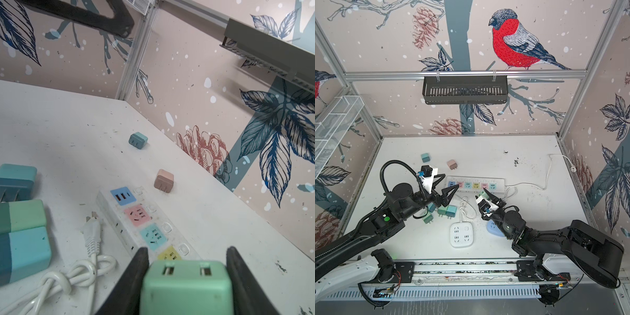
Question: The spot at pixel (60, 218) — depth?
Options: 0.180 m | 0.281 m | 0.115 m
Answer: 0.281 m

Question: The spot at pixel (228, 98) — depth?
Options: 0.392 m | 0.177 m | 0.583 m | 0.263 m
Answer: 0.583 m

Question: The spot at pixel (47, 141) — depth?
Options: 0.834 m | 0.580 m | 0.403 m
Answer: 0.403 m

